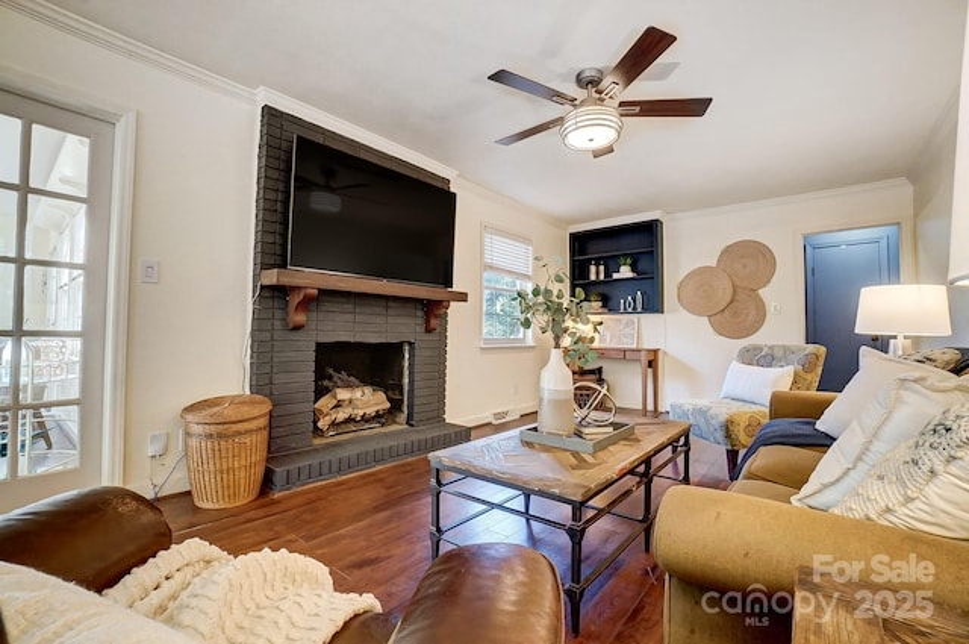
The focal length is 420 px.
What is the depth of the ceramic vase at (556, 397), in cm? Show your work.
Edges: (560, 348), (556, 435)
True size ~ 37.0 cm
Apparent size = sqrt((560 - 556)**2 + (435 - 348)**2) = 87 px
Depth = focal length * true size / apparent size = 420 * 37.0 / 87 = 178.6 cm
